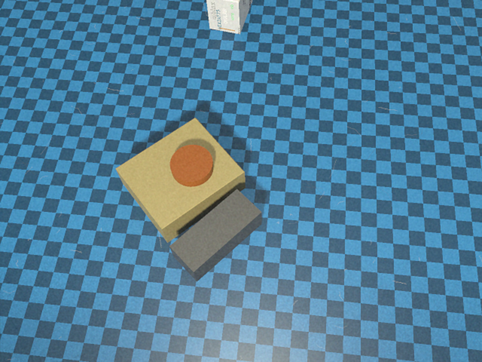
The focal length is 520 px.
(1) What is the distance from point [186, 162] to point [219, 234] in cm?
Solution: 5
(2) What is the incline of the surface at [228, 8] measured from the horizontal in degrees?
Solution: 90
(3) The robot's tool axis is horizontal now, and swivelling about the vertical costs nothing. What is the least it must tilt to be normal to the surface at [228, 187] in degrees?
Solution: 1
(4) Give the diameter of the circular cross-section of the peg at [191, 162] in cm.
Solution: 3
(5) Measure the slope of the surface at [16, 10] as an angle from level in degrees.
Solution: 0
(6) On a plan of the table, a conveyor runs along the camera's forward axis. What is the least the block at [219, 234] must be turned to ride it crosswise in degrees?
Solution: 43
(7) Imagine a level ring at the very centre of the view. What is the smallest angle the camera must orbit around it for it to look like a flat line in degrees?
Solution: 62
